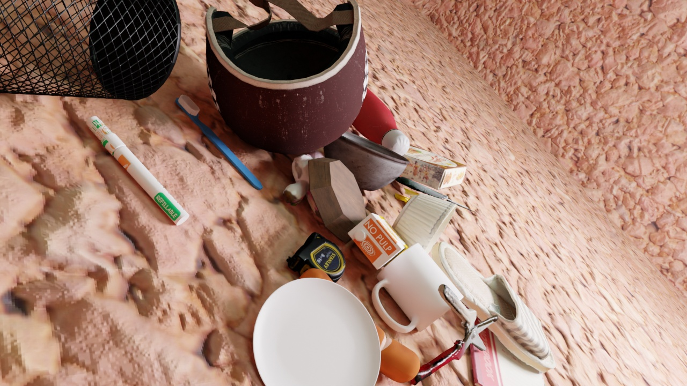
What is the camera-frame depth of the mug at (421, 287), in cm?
64.1
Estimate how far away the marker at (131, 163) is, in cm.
50.9
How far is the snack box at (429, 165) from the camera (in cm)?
95.6
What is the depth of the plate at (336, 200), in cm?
68.6
